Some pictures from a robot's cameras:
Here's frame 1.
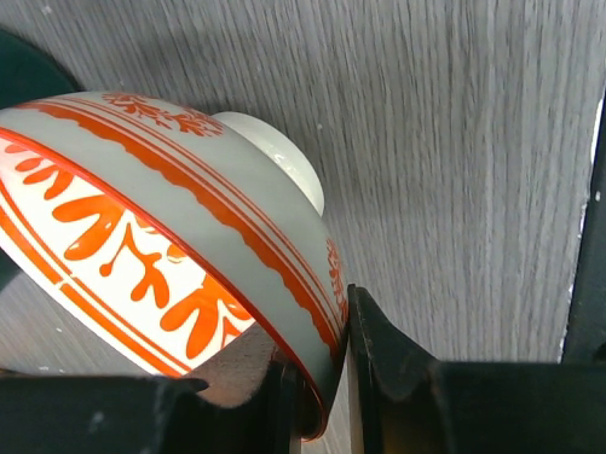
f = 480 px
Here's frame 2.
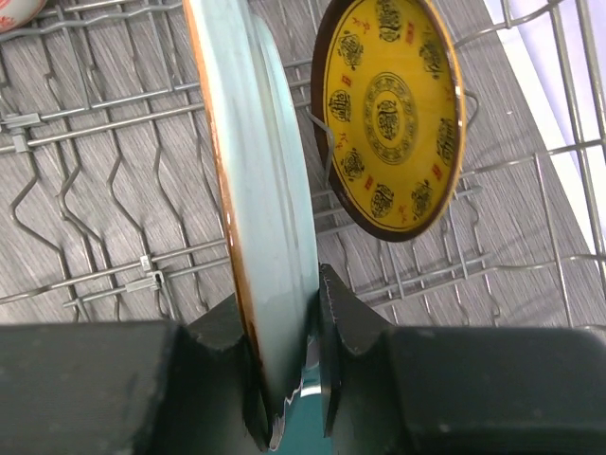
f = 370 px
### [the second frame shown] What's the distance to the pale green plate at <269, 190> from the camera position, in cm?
8.3 centimeters

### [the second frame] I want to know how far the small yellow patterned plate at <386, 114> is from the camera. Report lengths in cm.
22.1 centimeters

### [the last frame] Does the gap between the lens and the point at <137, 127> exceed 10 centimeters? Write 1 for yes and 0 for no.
1

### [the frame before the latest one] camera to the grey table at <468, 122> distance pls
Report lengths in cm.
13.9 centimeters

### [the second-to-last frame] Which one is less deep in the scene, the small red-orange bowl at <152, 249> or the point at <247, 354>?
the point at <247, 354>

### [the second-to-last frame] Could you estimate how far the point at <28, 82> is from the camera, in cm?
16.8 centimeters

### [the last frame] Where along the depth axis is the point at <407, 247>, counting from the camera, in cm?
30.6 centimeters

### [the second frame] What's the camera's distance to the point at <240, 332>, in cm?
8.1 centimeters

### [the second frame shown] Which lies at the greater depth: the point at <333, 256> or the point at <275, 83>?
the point at <333, 256>

